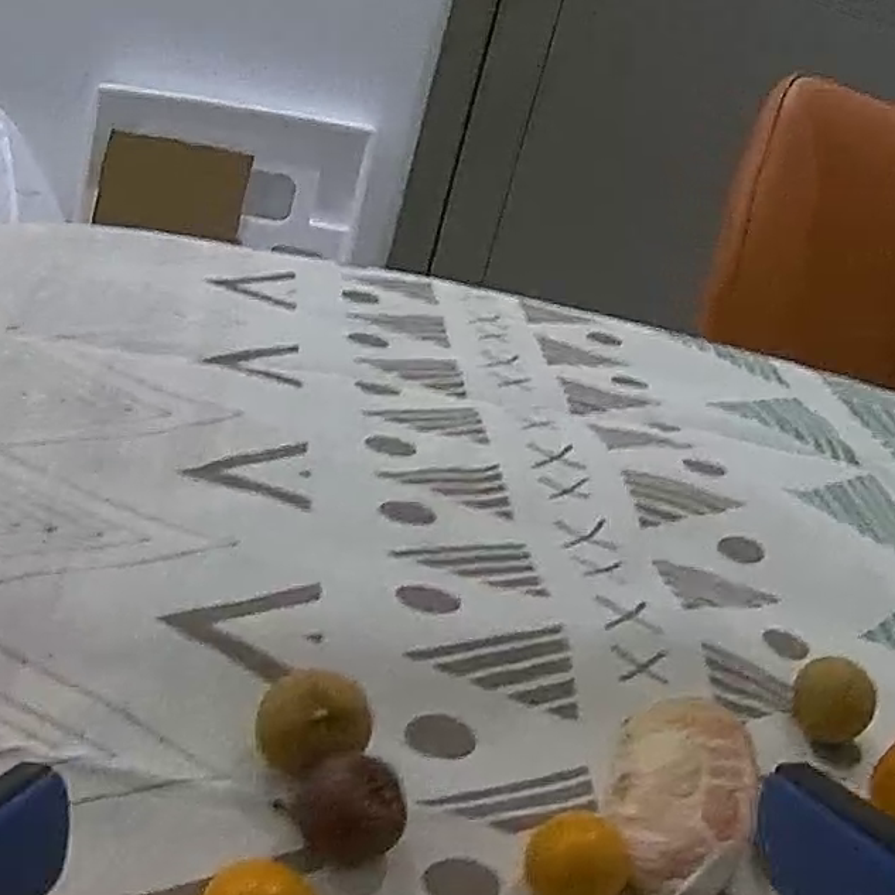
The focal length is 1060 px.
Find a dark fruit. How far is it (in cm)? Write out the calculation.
Position in the image: (348, 805)
Edges: (300, 835), (402, 786)
Size in the image = √((402 - 300)² + (835 - 786)²) = 113 px
Real size ≈ 2.5 cm
Depth = focal length · real size / size in the image = 1060 · 2.5 / 113 = 23.5 cm
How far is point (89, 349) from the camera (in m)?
0.400
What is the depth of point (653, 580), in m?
0.347
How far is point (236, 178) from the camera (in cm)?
163.0
